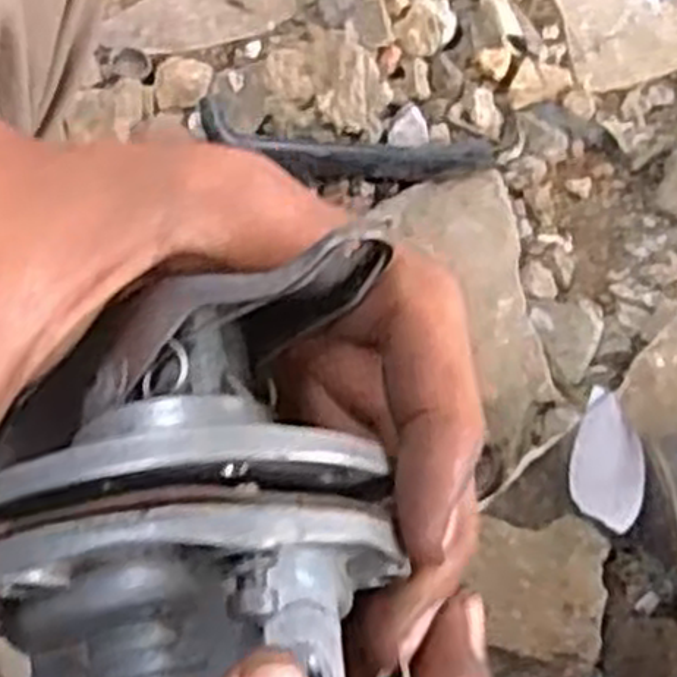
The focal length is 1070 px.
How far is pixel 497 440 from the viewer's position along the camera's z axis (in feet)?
2.276

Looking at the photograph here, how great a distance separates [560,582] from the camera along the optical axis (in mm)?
650

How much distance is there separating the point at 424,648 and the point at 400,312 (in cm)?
5.9

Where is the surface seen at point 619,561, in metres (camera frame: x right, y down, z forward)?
(0.176, 0.139, 0.684)

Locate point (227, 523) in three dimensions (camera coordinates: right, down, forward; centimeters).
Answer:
(-1.6, 2.6, 15.8)

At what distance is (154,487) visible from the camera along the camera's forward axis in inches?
6.23

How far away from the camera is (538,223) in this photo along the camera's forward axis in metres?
0.750

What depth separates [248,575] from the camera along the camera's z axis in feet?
0.521

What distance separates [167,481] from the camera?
15.9 cm

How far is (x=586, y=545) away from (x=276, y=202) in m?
0.519

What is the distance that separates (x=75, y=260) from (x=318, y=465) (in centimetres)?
5.9

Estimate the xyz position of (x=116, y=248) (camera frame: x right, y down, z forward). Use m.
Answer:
(-0.039, -0.016, 0.190)

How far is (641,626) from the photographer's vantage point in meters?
0.653

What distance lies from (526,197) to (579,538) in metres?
0.239

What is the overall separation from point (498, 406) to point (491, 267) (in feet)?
0.316

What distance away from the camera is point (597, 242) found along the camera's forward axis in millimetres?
759

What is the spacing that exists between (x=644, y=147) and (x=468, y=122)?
13.0cm

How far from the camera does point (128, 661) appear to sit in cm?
17.4
